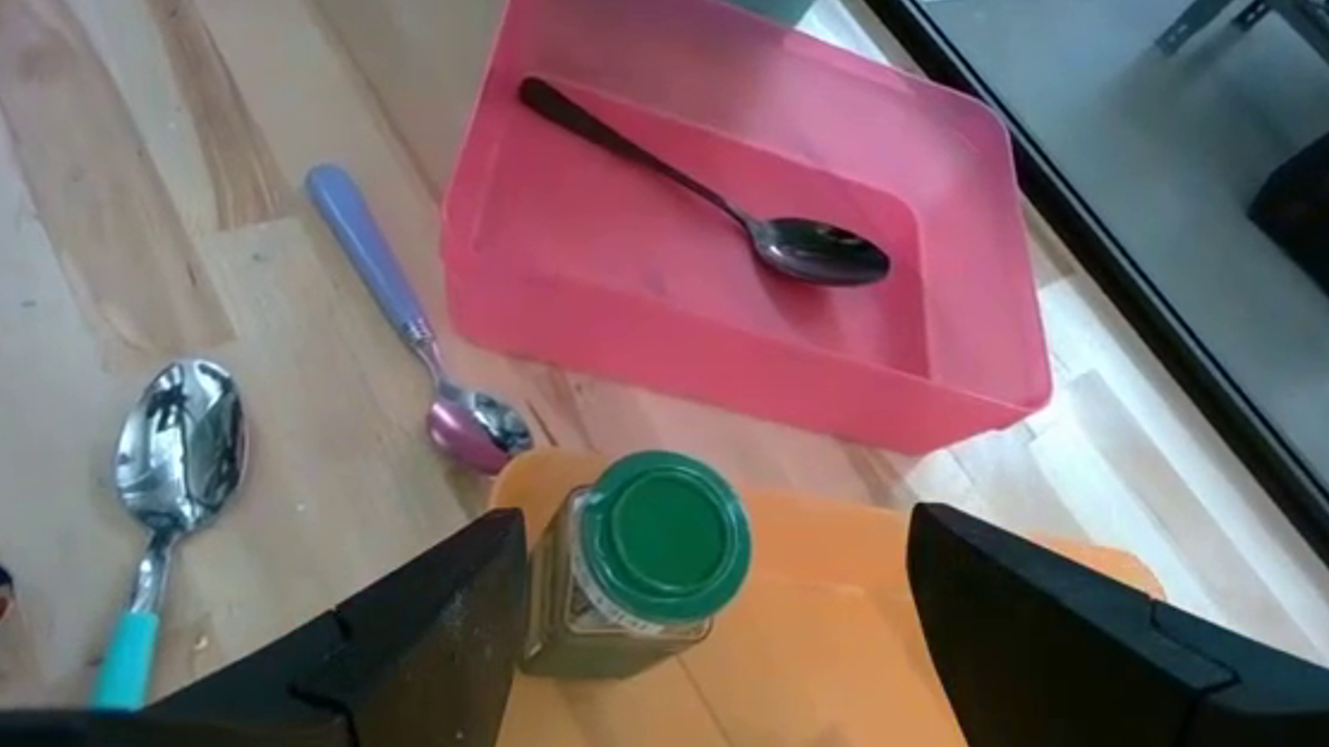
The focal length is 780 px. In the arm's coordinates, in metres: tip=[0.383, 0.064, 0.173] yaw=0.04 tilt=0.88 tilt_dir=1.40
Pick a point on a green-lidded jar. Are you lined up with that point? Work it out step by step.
Green-lidded jar: pixel (642, 551)
Where the gripper would land if lowered straight down: (558, 717)
Error right in the image ≈ 0.004 m
Error up in the image ≈ 0.025 m
Image right, in the arm's axes = (cos(yaw), sin(yaw)) = (cos(0.04), sin(0.04)) = (0.999, 0.040)
Image up, in the arm's axes = (-sin(yaw), cos(yaw)) = (-0.040, 0.999)
Move = error right * image right + error up * image up = 0.004 * (0.999, 0.040) + 0.025 * (-0.040, 0.999) = (0.003, 0.025) m
Goal = tip + move = (0.383, 0.064) + (0.003, 0.025) = (0.386, 0.089) m
Distance to move = sqrt(0.003^2 + 0.025^2) = 0.025 m
Lined up (within 0.02 m)? 0.025 >= 0.02, so no
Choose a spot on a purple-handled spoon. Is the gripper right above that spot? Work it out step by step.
Purple-handled spoon: pixel (477, 429)
Where the gripper would land if lowered straight down: (558, 717)
Error right in the image ≈ -0.039 m
Error up in the image ≈ 0.097 m
Image right, in the arm's axes = (cos(yaw), sin(yaw)) = (cos(0.04), sin(0.04)) = (0.999, 0.040)
Image up, in the arm's axes = (-sin(yaw), cos(yaw)) = (-0.040, 0.999)
Move = error right * image right + error up * image up = -0.039 * (0.999, 0.040) + 0.097 * (-0.040, 0.999) = (-0.043, 0.095) m
Goal = tip + move = (0.383, 0.064) + (-0.043, 0.095) = (0.340, 0.159) m
Distance to move = sqrt((-0.043)^2 + 0.095^2) = 0.104 m
Lined up (within 0.02 m)? 0.104 >= 0.02, so no
